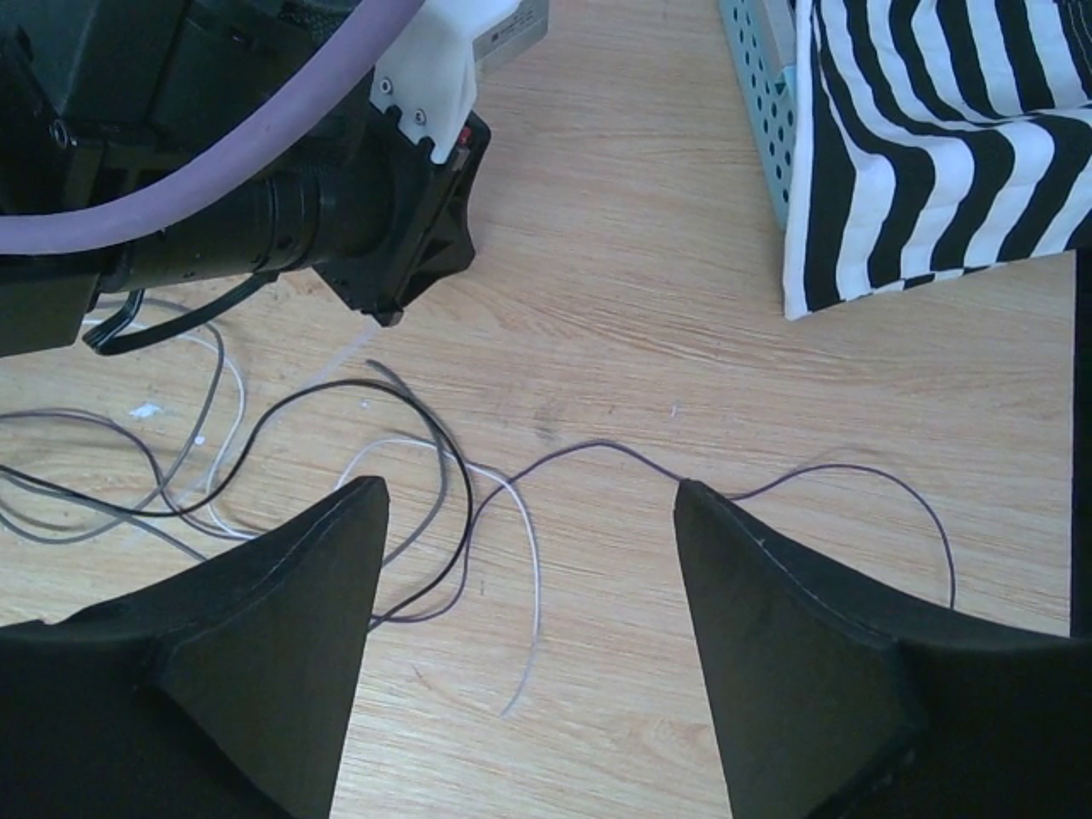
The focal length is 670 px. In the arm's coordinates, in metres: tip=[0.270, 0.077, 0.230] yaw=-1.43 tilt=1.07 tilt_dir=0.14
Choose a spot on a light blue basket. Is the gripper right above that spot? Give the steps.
Light blue basket: at (768, 77)
Where the gripper would land: (541, 525)
Error right in the picture ≈ 0.124 m
Error up in the picture ≈ 0.239 m
Picture right, in the arm's axes = (cos(yaw), sin(yaw)) = (cos(-1.43), sin(-1.43)) = (0.140, -0.990)
Picture up, in the arm's axes = (-sin(yaw), cos(yaw)) = (0.990, 0.140)
Move = error right × picture right + error up × picture up = 0.124 × (0.140, -0.990) + 0.239 × (0.990, 0.140) = (0.254, -0.089) m
Target = tip + move = (0.270, 0.077) + (0.254, -0.089) = (0.524, -0.012) m
Length of the move = √(0.254² + (-0.089)²) = 0.269 m
Lined up (within 0.02 m)? 0.269 ≥ 0.02, so no
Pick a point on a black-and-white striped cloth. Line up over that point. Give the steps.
Black-and-white striped cloth: at (942, 166)
Where the gripper would land: (541, 525)
Error right in the picture ≈ 0.191 m
Error up in the picture ≈ 0.165 m
Picture right, in the arm's axes = (cos(yaw), sin(yaw)) = (cos(-1.43), sin(-1.43)) = (0.140, -0.990)
Picture up, in the arm's axes = (-sin(yaw), cos(yaw)) = (0.990, 0.140)
Move = error right × picture right + error up × picture up = 0.191 × (0.140, -0.990) + 0.165 × (0.990, 0.140) = (0.190, -0.166) m
Target = tip + move = (0.270, 0.077) + (0.190, -0.166) = (0.460, -0.089) m
Length of the move = √(0.190² + (-0.166)²) = 0.252 m
Lined up before moving (within 0.02 m)? 0.252 ≥ 0.02, so no
